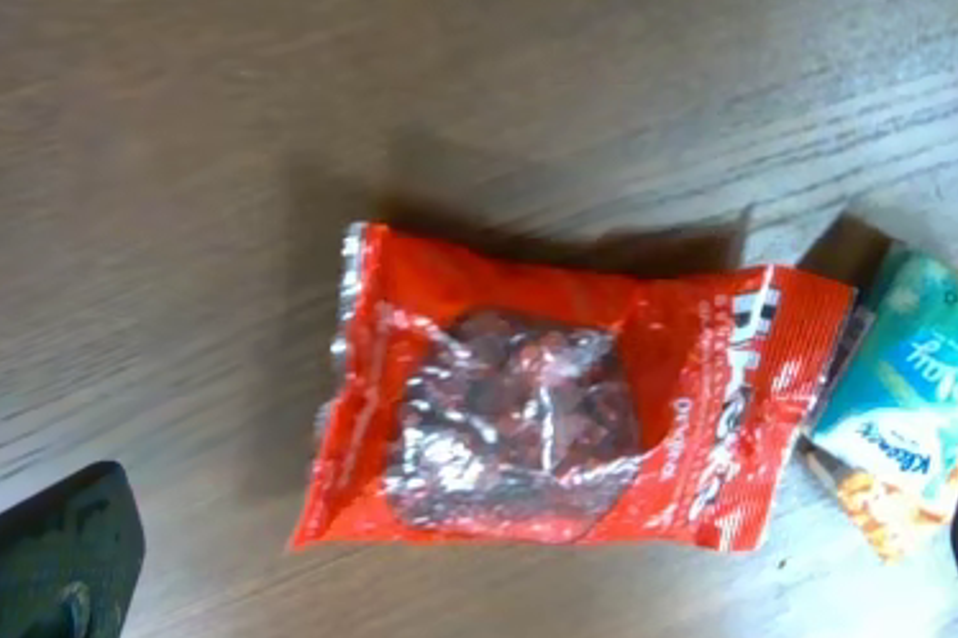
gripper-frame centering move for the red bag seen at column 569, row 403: 5 millimeters right; 88 millimeters down
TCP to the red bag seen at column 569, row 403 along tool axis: 125 millimeters
